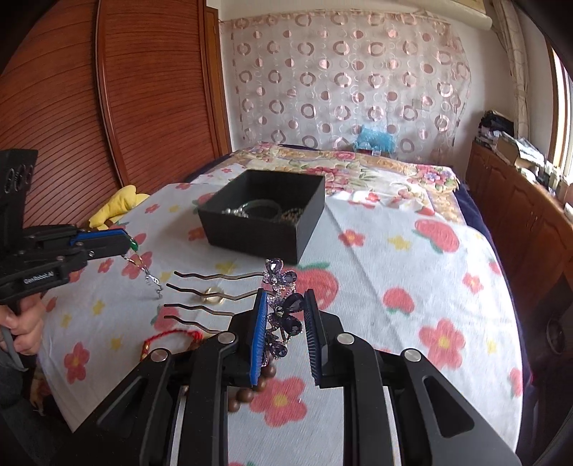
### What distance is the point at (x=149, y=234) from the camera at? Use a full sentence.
The point at (x=149, y=234) lies at roughly 12.6 in from the camera.

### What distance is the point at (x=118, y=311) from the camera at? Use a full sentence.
The point at (x=118, y=311) lies at roughly 7.9 in from the camera.

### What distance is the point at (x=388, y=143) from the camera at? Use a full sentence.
The point at (x=388, y=143) lies at roughly 65.5 in from the camera.

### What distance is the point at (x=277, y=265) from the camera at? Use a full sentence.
The point at (x=277, y=265) lies at roughly 5.2 in from the camera.

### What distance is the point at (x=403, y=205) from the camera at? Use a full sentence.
The point at (x=403, y=205) lies at roughly 29.5 in from the camera.

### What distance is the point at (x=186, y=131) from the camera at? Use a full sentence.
The point at (x=186, y=131) lies at roughly 40.7 in from the camera.

